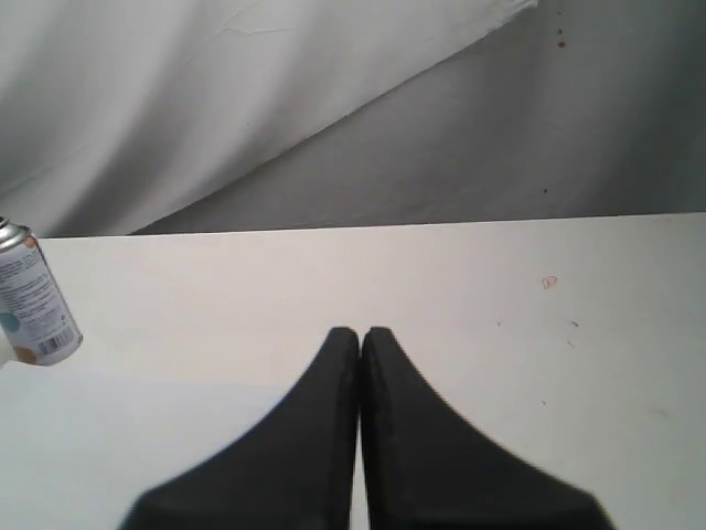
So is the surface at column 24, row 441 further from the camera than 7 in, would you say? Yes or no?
yes
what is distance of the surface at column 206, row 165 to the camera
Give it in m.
Roughly 1.010 m.
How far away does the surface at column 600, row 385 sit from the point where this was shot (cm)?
About 41.1 cm from the camera.
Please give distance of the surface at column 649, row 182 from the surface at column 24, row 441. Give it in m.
0.886 m
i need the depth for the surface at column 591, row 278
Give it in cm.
The surface at column 591, row 278 sits about 52.4 cm away.
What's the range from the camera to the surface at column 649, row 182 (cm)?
The surface at column 649, row 182 sits about 86.8 cm away.
